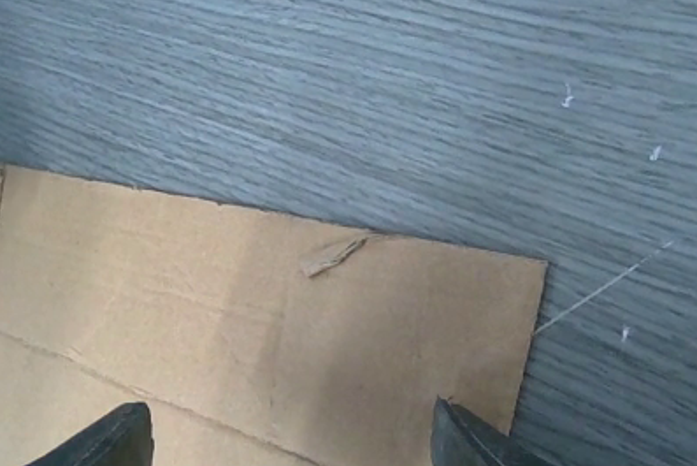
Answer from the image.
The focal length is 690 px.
Align with the cardboard at pixel [186, 298]: left or right? left
Along the approach vector, what's the offset from the TCP to the cardboard at pixel [186, 298] in centimetres? Digits only. 5.1
